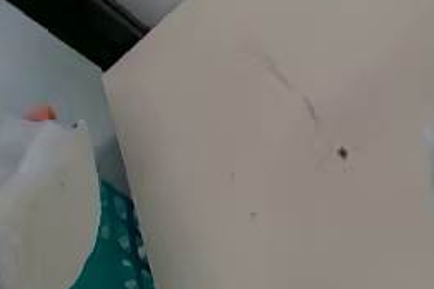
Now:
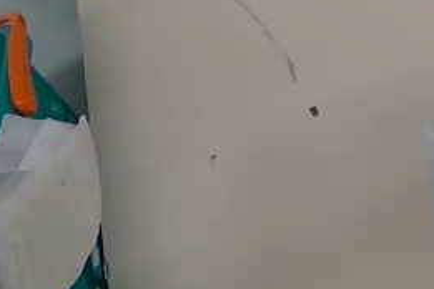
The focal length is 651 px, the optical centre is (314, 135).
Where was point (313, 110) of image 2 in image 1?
[341, 152]
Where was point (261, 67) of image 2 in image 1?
[285, 116]
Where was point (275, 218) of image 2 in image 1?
[321, 267]
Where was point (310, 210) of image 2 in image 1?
[353, 253]
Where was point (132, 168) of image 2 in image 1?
[178, 238]
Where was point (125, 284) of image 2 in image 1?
out of view
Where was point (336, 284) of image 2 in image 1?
out of view
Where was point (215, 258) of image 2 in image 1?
out of view
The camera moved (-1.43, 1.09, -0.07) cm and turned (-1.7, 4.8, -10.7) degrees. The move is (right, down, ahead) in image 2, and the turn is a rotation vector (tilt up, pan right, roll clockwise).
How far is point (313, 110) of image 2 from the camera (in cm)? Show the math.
Match in image 1: (341, 152)
Lens distortion: small
With the camera's turn undone = (341, 152) rotated by (1.7, -4.8, 10.7) degrees = (285, 132)
Disparity in x = 285 - 313 = -28 px
Pixels from centre = 285 - 314 = -29 px
Depth = (focal length · move right - pixels from centre · move ahead) / disparity = (651 · (-1.43) - (-29) · (-0.07)) / (-28) = (-930.93 - 2.03) / (-28) = -932.96 / (-28) = 33.3 cm
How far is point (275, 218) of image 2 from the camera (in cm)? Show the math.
Match in image 1: (321, 267)
Lens distortion: small
With the camera's turn undone = (321, 267) rotated by (1.7, -4.8, 10.7) degrees = (244, 242)
Disparity in x = 244 - 275 = -31 px
Pixels from centre = 244 - 314 = -70 px
Depth = (focal length · move right - pixels from centre · move ahead) / disparity = (651 · (-1.43) - (-70) · (-0.07)) / (-31) = (-930.93 - 4.9) / (-31) = -935.83 / (-31) = 30.2 cm
